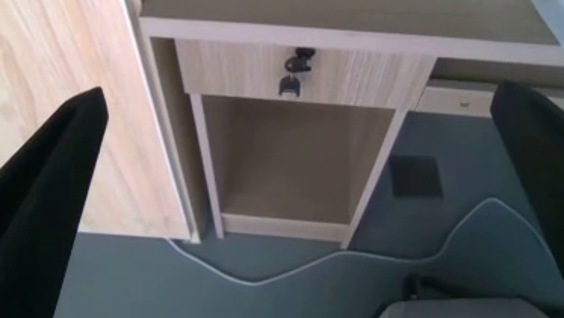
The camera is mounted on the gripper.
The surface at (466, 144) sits 42.7 inches from the camera.
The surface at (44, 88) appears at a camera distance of 19.8 inches.
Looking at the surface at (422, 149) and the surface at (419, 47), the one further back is the surface at (422, 149).
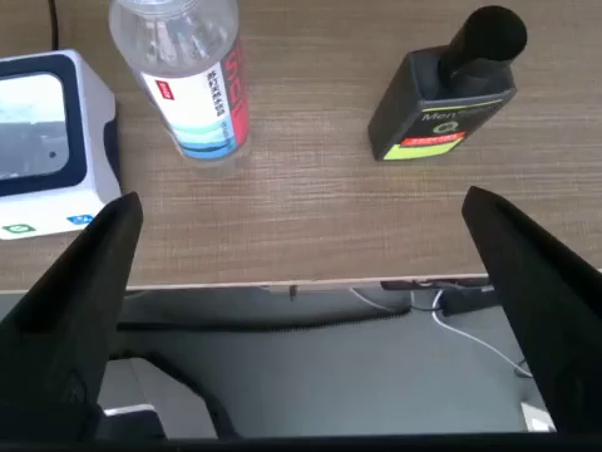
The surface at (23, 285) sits 12.8 inches from the camera.
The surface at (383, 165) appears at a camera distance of 14.4 inches.
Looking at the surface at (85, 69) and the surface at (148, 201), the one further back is the surface at (148, 201).
